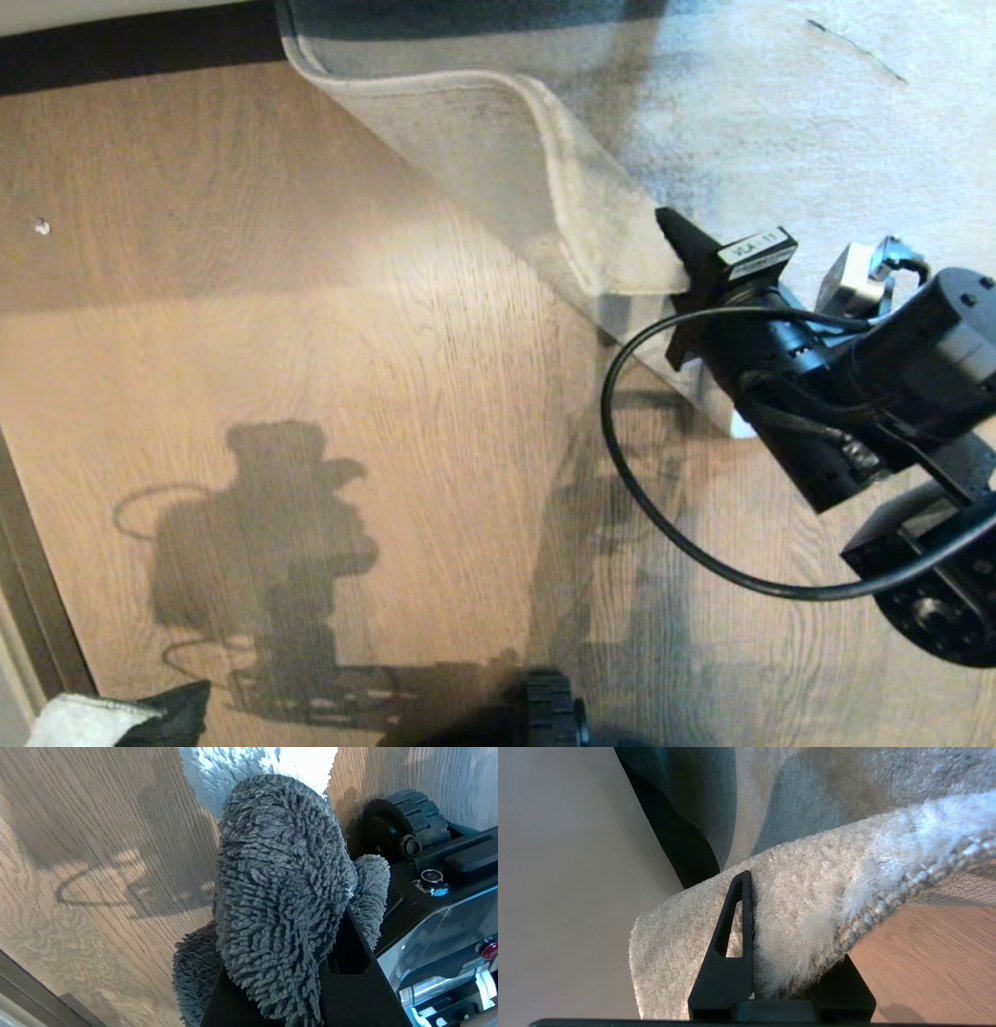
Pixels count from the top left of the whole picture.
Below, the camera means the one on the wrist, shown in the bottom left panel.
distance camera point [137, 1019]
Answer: Roughly 0.716 meters.
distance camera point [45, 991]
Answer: Roughly 0.582 meters.
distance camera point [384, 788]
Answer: Roughly 0.570 meters.
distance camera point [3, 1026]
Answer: Roughly 0.488 meters.
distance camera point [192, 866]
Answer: Roughly 0.542 meters.
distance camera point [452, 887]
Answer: Roughly 0.392 meters.
